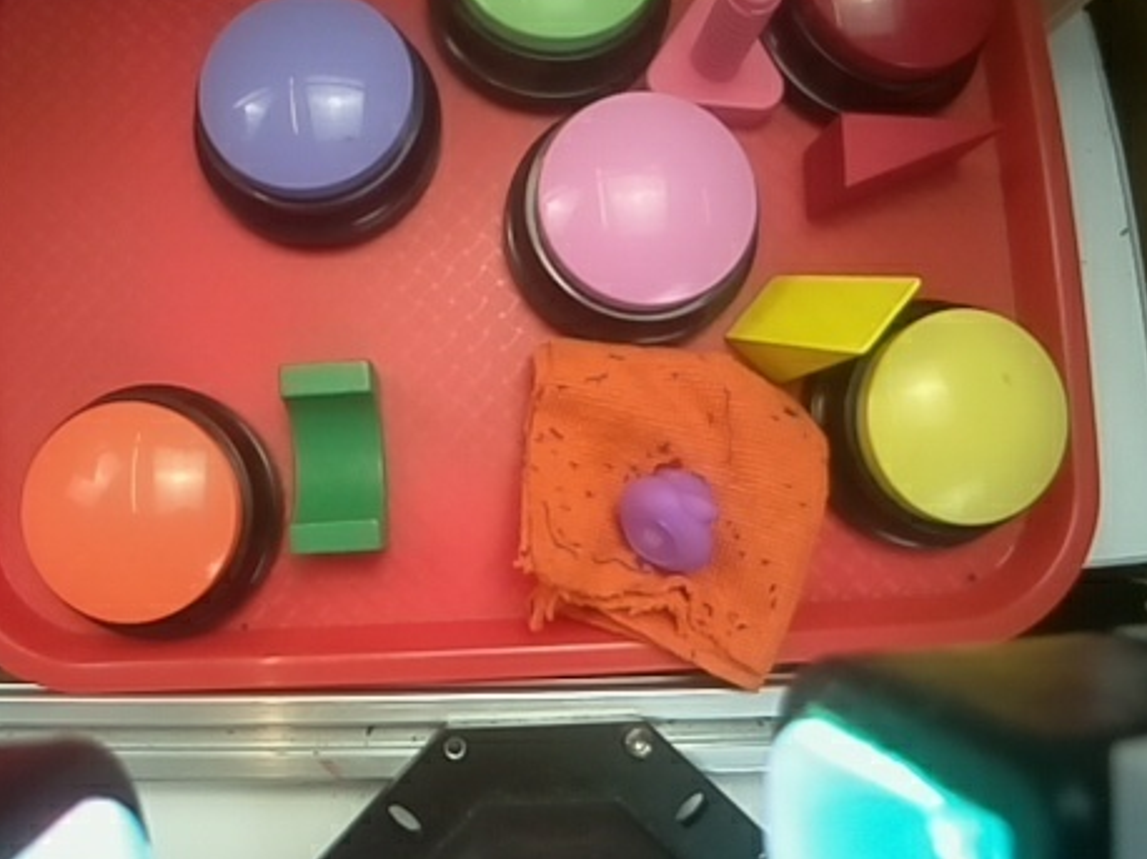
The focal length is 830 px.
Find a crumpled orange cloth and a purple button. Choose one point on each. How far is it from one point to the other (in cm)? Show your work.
Crumpled orange cloth: at (737, 447), depth: about 26.6 cm
Purple button: at (314, 93), depth: about 26.1 cm
Difference in the image plane: about 17.7 cm
Depth difference = 26.6 - 26.1 = 0.5 cm
Total distance = sqrt(difference in the image plane^2 + depth difference^2) = sqrt(17.7^2 + 0.5^2) = 17.7 cm
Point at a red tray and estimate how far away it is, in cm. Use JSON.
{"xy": [63, 259], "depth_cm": 29.1}
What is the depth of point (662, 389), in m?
0.270
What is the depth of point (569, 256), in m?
0.261
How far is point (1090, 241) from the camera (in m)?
0.306
